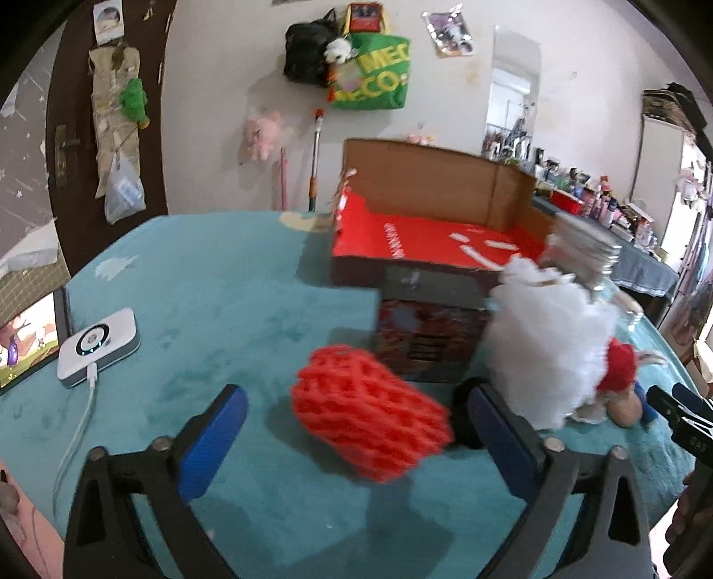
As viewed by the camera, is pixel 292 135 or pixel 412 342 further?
pixel 292 135

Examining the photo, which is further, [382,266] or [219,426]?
[382,266]

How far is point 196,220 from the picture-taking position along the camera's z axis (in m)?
0.428

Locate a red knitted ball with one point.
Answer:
(620, 365)

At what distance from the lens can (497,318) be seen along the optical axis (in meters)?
0.145

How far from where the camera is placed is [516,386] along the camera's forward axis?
0.123 meters

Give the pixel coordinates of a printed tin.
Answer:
(432, 334)

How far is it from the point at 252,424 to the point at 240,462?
0.089ft

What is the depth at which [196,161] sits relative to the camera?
1.150 meters

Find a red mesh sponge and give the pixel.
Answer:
(370, 414)

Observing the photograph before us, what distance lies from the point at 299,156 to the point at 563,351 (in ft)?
4.524

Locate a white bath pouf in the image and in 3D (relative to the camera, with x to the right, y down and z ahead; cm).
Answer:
[548,343], at (9.1, 1.7, 10.6)

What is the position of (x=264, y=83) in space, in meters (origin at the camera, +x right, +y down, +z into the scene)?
(-0.449, -1.092, 0.932)

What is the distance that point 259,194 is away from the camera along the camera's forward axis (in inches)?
50.78

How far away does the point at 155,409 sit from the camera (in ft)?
0.451

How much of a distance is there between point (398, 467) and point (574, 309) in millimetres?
116

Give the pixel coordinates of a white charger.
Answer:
(98,348)

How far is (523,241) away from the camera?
0.436m

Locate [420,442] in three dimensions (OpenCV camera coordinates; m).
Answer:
(0.027, 0.059, 0.108)

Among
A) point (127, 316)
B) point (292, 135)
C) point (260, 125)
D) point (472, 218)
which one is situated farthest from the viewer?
point (292, 135)

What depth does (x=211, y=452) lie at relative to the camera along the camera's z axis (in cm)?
7.4

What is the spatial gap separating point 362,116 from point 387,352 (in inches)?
50.75
